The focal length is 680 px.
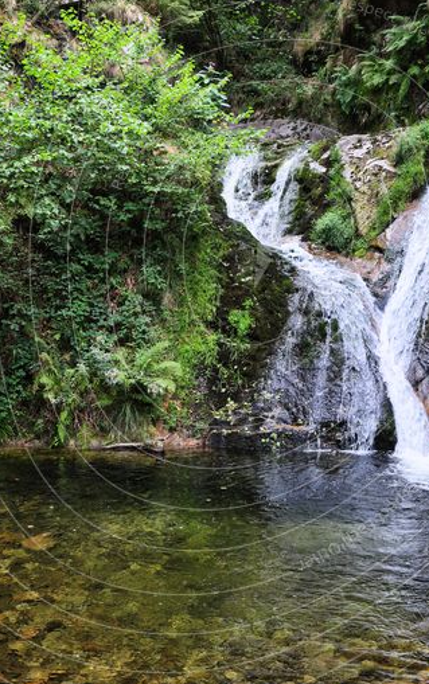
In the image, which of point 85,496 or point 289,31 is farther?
point 289,31

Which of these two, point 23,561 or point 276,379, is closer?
point 23,561

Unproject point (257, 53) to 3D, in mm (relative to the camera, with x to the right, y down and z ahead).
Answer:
(1306, -8860, 20116)

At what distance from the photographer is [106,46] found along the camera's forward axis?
1129 centimetres

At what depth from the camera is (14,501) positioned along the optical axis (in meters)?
7.37

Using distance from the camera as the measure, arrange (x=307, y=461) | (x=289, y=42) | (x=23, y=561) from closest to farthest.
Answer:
(x=23, y=561)
(x=307, y=461)
(x=289, y=42)

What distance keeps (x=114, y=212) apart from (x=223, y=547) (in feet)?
19.5

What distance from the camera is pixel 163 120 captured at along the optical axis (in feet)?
35.4

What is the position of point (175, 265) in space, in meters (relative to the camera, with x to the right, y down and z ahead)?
(-0.63, -1.27, 11.15)

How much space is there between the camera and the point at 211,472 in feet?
29.0

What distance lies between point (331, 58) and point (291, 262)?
29.5 ft

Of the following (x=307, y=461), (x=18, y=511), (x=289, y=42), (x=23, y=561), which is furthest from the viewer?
(x=289, y=42)

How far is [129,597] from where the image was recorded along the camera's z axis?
5.31 meters

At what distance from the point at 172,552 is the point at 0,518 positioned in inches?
71.6

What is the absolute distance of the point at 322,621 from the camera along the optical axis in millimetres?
4906

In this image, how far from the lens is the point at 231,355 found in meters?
11.0

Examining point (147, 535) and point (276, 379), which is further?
point (276, 379)

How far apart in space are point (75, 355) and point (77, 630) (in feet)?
18.2

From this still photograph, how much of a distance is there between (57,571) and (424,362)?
21.5 ft

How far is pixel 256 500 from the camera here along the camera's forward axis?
25.3 ft

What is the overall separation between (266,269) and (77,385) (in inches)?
156

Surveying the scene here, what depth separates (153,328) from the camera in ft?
34.6

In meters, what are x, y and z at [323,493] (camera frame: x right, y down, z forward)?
(1.26, 1.73, 7.88)
